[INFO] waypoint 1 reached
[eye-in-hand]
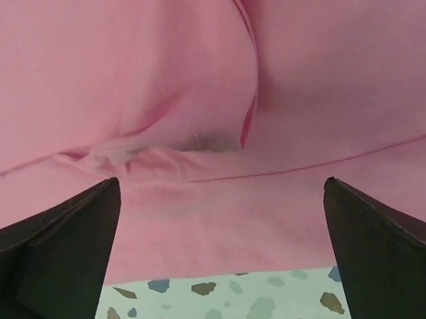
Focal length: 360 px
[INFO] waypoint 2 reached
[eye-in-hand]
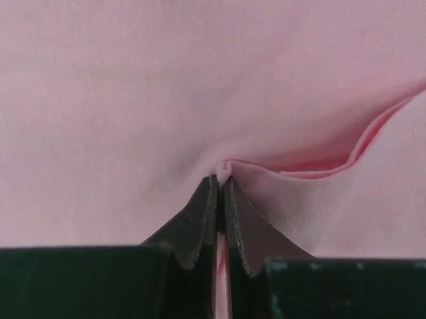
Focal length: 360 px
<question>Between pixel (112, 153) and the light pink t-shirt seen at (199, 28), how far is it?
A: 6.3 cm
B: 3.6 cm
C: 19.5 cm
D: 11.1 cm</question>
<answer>A: 6.3 cm</answer>
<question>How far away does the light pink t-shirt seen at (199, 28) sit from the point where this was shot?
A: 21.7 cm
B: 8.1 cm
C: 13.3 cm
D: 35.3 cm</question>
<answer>C: 13.3 cm</answer>
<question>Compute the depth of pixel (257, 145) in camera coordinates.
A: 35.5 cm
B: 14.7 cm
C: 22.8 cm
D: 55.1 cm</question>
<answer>B: 14.7 cm</answer>
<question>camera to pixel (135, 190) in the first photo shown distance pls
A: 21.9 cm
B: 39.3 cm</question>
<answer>A: 21.9 cm</answer>
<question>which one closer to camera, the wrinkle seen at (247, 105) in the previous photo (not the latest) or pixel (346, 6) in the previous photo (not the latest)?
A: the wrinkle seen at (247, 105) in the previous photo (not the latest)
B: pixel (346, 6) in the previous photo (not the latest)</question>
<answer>B: pixel (346, 6) in the previous photo (not the latest)</answer>
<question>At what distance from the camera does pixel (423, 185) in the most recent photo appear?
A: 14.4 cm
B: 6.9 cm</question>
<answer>A: 14.4 cm</answer>
